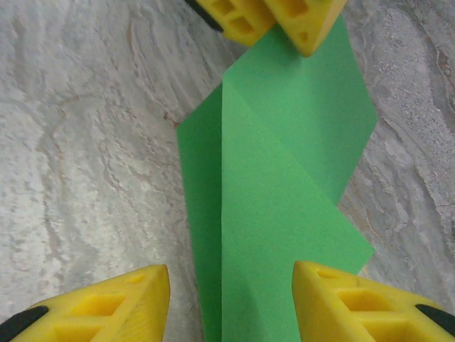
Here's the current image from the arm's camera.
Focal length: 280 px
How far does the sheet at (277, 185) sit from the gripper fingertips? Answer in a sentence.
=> The gap from the gripper tips to the sheet at (277, 185) is around 39mm.
